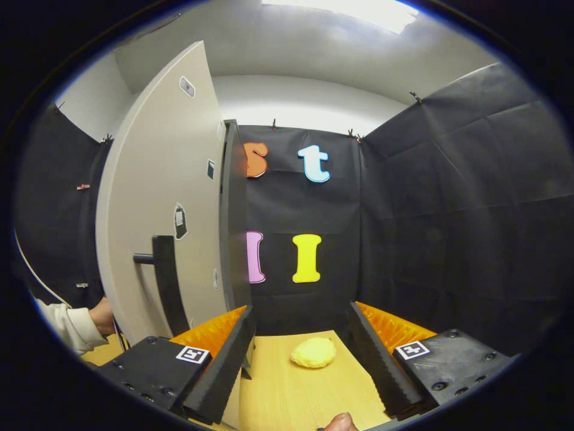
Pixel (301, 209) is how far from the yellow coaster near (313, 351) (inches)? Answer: about 31.0 inches
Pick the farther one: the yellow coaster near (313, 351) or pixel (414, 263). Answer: pixel (414, 263)
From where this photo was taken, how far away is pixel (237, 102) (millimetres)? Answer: about 1107 millimetres
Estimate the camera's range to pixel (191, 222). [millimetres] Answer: about 271 millimetres
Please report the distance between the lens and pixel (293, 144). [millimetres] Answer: about 1081 millimetres
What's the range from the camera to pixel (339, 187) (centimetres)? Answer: about 109.5 centimetres
